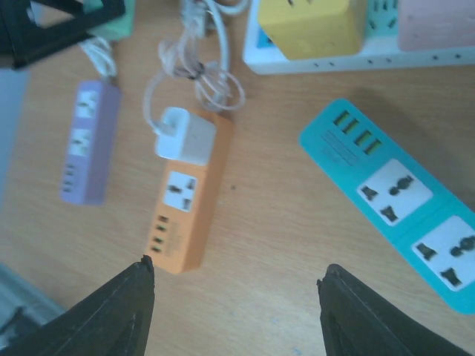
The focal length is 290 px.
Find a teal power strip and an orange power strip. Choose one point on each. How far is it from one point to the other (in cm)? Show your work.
Teal power strip: at (423, 219), depth ≈ 18.5 cm
Orange power strip: at (183, 214), depth ≈ 27.7 cm
Gap in the image plane ≈ 16.9 cm
Depth gap = 27.7 - 18.5 = 9.2 cm
Straight-line distance = √(gap in the image plane² + depth gap²) = √(16.9² + 9.2²) = 19.2 cm
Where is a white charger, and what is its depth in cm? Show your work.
Position in the image: (185, 140)
Opposite edges: (179, 160), (189, 111)
Size in the image = √((189 - 179)² + (160 - 111)²) = 50 px
True size ≈ 4.0 cm
Distance = focal length · true size / size in the image = 290 · 4.0 / 50 = 23.2 cm
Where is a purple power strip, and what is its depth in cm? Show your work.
Position in the image: (98, 100)
Opposite edges: (80, 204), (100, 81)
Size in the image = √((100 - 80)² + (204 - 81)²) = 125 px
True size ≈ 15.6 cm
Distance = focal length · true size / size in the image = 290 · 15.6 / 125 = 36.2 cm
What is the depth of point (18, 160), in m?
0.500
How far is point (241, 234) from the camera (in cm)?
27.9
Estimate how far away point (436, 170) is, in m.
0.209
